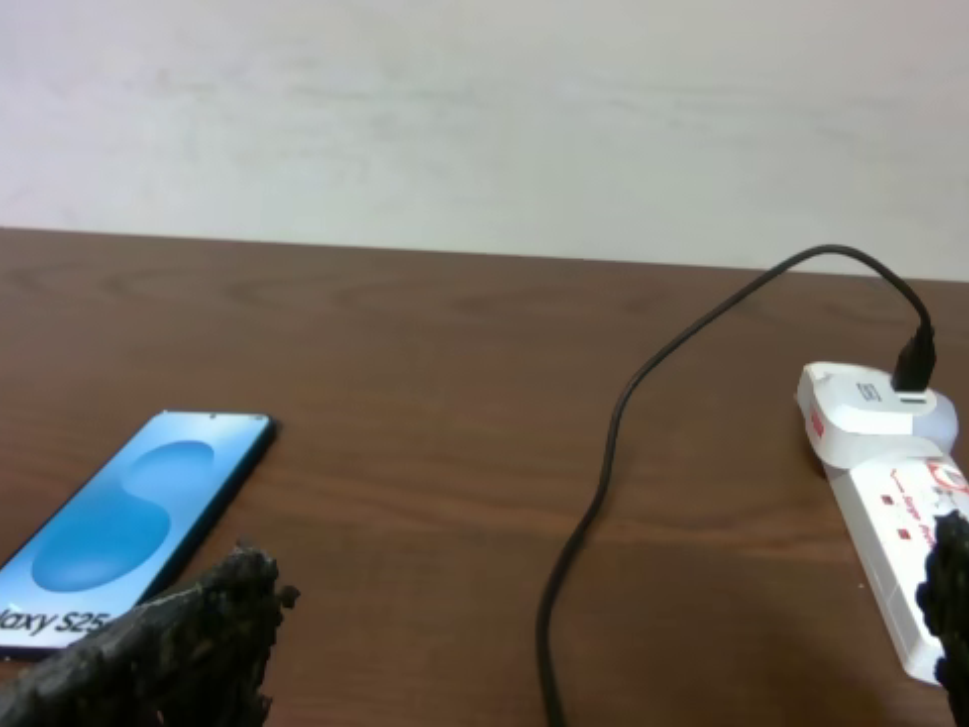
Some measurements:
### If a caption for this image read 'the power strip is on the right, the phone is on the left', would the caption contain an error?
No.

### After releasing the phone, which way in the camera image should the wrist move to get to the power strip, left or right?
Right.

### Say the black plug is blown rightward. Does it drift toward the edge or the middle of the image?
The edge.

